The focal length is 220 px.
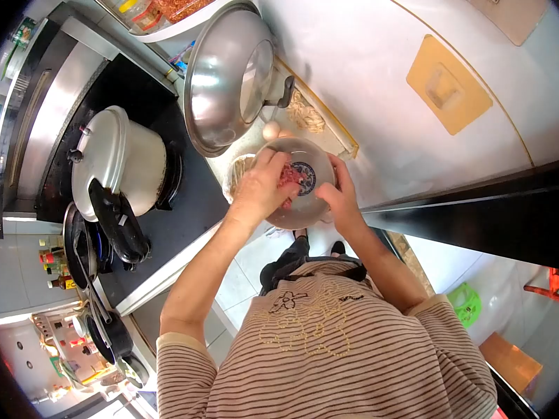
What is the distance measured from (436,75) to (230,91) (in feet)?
0.92

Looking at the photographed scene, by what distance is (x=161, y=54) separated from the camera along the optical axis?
0.46 metres

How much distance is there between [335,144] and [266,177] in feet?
0.83

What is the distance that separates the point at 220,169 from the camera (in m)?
0.55

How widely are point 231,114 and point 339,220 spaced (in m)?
0.26

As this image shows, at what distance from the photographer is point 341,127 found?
1.433ft

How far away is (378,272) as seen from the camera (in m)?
0.31

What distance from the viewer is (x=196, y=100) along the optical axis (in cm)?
27.2

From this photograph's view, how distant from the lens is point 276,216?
38.0 centimetres

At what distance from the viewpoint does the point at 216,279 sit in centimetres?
29.3

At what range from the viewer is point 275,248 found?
1287 mm

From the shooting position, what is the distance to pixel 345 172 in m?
0.33

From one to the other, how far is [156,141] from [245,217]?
34.2cm

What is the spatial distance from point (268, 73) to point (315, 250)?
40.81 inches

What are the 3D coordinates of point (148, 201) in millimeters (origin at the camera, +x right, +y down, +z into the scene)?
(-313, -17, 445)

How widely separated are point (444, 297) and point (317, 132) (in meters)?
0.44

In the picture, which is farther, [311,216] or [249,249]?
[249,249]

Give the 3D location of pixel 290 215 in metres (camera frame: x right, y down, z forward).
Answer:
(0.021, 0.010, 0.390)

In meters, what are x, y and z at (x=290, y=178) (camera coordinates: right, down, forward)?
(0.020, -0.055, 0.381)
